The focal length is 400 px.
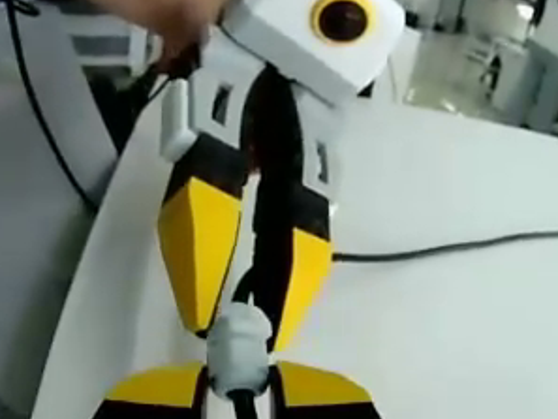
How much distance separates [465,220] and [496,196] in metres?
0.10

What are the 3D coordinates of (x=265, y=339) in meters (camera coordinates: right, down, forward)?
(-0.003, 0.041, 0.122)

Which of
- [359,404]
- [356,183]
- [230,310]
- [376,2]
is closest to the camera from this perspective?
[359,404]

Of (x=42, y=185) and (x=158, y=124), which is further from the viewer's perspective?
(x=158, y=124)

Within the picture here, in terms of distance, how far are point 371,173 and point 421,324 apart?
0.682 ft

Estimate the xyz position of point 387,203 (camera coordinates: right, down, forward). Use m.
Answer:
(0.108, -0.004, 0.386)

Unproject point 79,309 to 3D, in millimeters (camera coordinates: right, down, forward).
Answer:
(-117, 63, 213)

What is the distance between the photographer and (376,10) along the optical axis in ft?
0.53

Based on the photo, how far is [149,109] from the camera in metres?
0.47

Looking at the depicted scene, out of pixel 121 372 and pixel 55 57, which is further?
pixel 55 57

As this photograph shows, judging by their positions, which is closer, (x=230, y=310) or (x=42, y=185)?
(x=230, y=310)

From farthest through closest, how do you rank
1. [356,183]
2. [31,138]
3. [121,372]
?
[356,183] → [31,138] → [121,372]

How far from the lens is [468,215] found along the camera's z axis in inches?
15.62

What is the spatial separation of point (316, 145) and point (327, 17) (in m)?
0.06

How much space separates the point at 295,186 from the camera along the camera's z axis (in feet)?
0.54

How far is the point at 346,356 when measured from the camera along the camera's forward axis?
22.9 centimetres

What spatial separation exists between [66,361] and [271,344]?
126mm

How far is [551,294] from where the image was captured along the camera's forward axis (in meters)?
0.31

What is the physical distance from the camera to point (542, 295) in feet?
1.00

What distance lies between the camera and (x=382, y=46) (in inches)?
6.80

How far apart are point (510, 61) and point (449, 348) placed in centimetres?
410.8

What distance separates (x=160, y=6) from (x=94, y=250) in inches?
7.38

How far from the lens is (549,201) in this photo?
1.541ft
